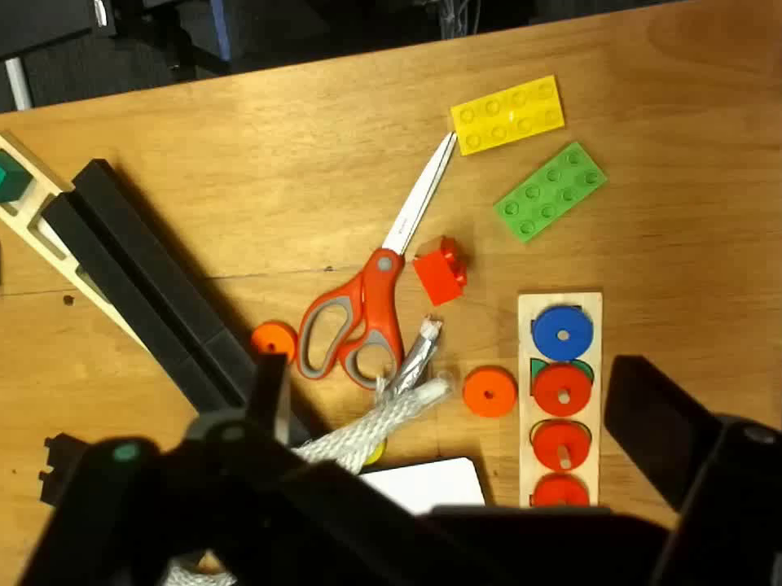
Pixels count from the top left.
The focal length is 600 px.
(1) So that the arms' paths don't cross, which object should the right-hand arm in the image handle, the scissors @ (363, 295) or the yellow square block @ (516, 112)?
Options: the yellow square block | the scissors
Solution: the yellow square block
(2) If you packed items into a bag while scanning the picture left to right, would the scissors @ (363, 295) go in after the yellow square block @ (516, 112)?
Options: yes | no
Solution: no
